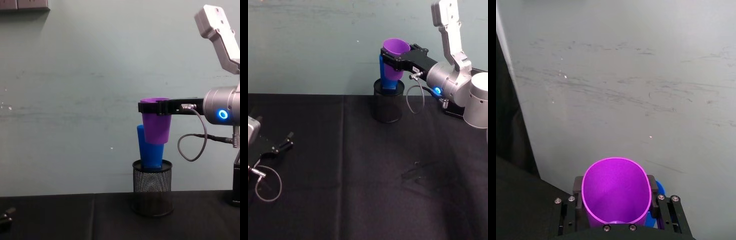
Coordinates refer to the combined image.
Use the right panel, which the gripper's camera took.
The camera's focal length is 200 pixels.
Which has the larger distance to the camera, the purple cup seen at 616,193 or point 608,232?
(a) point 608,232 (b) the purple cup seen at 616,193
(b)
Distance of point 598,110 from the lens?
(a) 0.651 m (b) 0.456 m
(a)
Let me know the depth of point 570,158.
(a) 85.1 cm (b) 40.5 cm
(a)
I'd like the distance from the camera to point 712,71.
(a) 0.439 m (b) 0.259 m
(a)
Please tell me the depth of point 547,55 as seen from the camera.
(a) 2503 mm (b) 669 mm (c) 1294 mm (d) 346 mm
(b)
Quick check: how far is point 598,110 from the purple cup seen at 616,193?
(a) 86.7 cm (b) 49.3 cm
(b)
